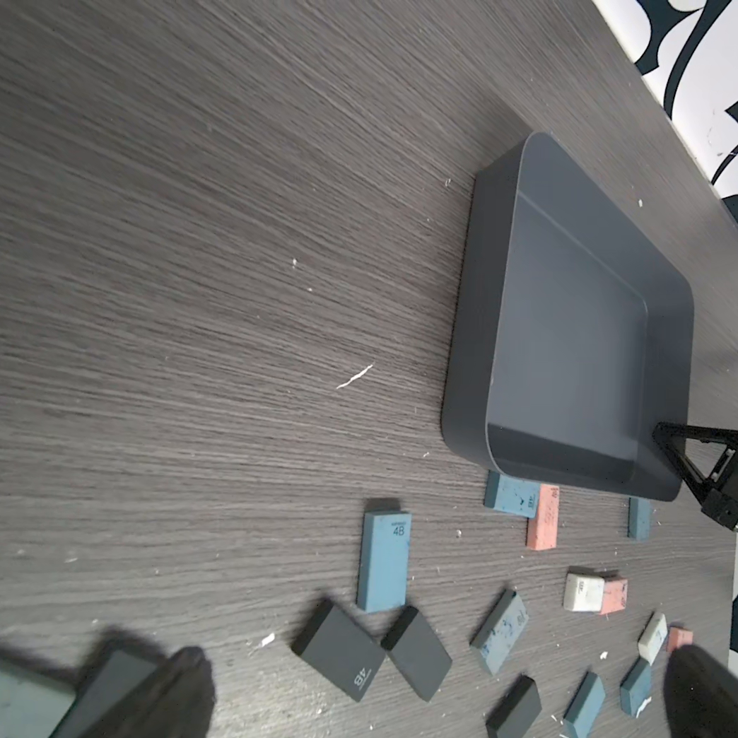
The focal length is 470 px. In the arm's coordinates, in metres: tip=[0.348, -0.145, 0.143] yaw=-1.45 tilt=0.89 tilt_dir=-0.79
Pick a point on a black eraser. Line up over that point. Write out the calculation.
Black eraser: at (346, 657)
Spot straight below the gripper: (205, 554)
Offset right in the image ≈ 0.060 m
Offset up in the image ≈ -0.054 m
Image right, in the arm's axes = (cos(yaw), sin(yaw)) = (cos(-1.45), sin(-1.45)) = (0.121, -0.993)
Image up, in the arm's axes = (-sin(yaw), cos(yaw)) = (0.993, 0.121)
Move = offset right * image right + offset up * image up = 0.060 * (0.121, -0.993) + (-0.054) * (0.993, 0.121) = (-0.046, -0.066) m
Goal = tip + move = (0.348, -0.145) + (-0.046, -0.066) = (0.302, -0.211) m
Distance to move = sqrt((-0.046)^2 + (-0.066)^2) = 0.080 m
Lined up to begin with (within 0.02 m)? 0.080 >= 0.02, so no
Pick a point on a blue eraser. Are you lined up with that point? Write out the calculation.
Blue eraser: at (384, 562)
Spot straight below the gripper: (205, 554)
Offset right in the image ≈ 0.081 m
Offset up in the image ≈ -0.017 m
Image right, in the arm's axes = (cos(yaw), sin(yaw)) = (cos(-1.45), sin(-1.45)) = (0.121, -0.993)
Image up, in the arm's axes = (-sin(yaw), cos(yaw)) = (0.993, 0.121)
Move = offset right * image right + offset up * image up = 0.081 * (0.121, -0.993) + (-0.017) * (0.993, 0.121) = (-0.007, -0.082) m
Goal = tip + move = (0.348, -0.145) + (-0.007, -0.082) = (0.341, -0.227) m
Distance to move = sqrt((-0.007)^2 + (-0.082)^2) = 0.082 m
Lined up (within 0.02 m)? 0.082 >= 0.02, so no
